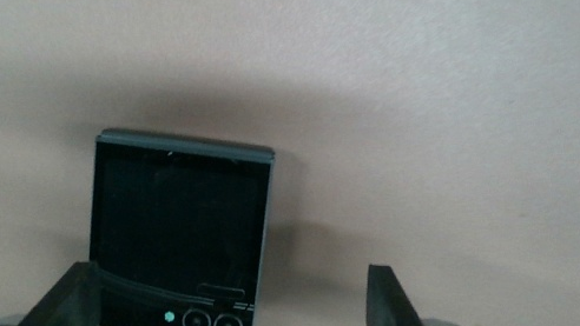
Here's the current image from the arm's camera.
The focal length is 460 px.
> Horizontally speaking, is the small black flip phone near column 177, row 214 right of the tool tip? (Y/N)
N
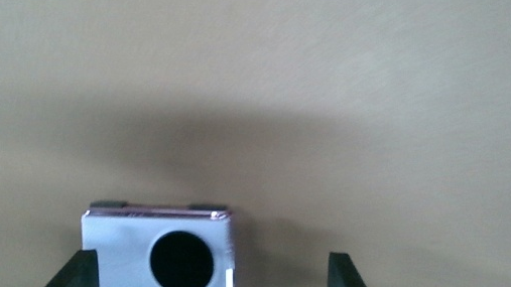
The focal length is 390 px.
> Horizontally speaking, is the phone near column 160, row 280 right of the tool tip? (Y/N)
N
